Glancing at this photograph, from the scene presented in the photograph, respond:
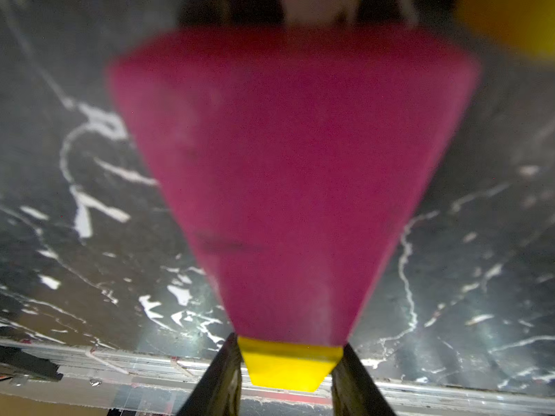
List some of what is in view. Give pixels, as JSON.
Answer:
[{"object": "magenta block", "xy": [289, 180]}]

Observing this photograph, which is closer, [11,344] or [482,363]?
[482,363]

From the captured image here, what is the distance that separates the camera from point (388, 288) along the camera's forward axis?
0.215 ft

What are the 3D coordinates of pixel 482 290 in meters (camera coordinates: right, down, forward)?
(0.056, 0.021, 0.061)

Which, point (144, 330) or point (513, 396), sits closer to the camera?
point (144, 330)

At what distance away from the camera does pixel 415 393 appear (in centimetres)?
15.9

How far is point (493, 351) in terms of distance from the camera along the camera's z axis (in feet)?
0.294

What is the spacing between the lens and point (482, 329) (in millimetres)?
78

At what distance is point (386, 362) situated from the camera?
0.115 metres

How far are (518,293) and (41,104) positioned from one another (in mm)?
111

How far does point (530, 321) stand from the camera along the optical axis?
0.070m

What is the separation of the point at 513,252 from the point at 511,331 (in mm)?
49

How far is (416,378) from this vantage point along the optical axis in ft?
0.429

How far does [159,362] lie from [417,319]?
0.171 meters

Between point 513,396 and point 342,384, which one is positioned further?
point 513,396

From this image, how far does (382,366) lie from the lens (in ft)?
0.397

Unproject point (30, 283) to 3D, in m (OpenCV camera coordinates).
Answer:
(-0.093, 0.026, 0.091)
